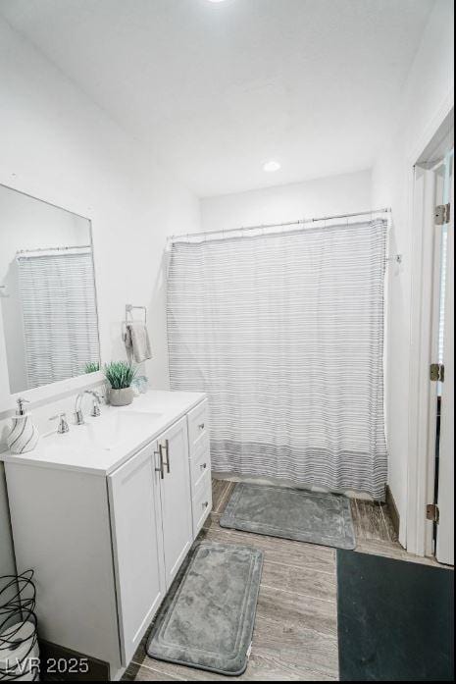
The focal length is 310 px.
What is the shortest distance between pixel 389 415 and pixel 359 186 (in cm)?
194

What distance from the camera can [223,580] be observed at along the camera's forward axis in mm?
1543

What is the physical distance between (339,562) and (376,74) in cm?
211

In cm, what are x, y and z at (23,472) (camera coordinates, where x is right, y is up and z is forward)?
(-78, -49, 116)

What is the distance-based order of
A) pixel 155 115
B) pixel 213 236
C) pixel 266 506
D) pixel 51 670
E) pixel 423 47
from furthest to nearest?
pixel 213 236 > pixel 266 506 > pixel 155 115 > pixel 423 47 > pixel 51 670

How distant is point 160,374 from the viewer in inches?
93.8

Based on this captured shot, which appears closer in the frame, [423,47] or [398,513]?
[423,47]

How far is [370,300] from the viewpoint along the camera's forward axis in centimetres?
203

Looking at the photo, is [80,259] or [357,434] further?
[357,434]

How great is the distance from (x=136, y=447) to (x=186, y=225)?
7.24ft

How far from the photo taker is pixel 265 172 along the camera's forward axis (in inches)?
101

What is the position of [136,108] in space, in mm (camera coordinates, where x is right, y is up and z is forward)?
(-520, 1332, 1745)

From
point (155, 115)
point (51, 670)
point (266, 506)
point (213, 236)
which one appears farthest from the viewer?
point (213, 236)

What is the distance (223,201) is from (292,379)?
1950 millimetres

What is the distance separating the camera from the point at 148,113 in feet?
5.87

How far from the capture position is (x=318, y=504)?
84.2 inches

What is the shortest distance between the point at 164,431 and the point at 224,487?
49.5 inches

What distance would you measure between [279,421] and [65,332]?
1.57 meters

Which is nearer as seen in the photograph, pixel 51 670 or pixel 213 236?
pixel 51 670

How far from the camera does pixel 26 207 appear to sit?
51.6 inches

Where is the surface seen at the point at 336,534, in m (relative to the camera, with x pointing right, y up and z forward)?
(0.66, -1.17, 1.86)

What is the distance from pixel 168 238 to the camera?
245 cm

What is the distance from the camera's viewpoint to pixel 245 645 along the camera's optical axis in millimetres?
1228
